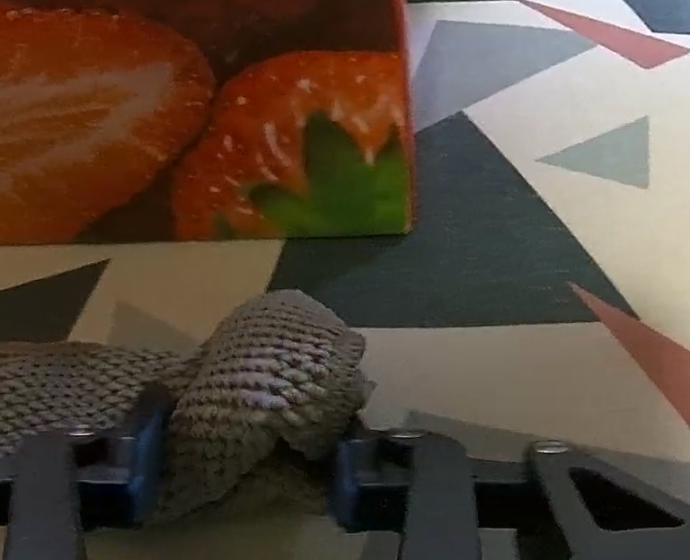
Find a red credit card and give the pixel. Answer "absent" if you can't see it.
absent
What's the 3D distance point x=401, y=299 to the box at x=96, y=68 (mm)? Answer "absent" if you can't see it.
124 mm
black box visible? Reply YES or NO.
NO
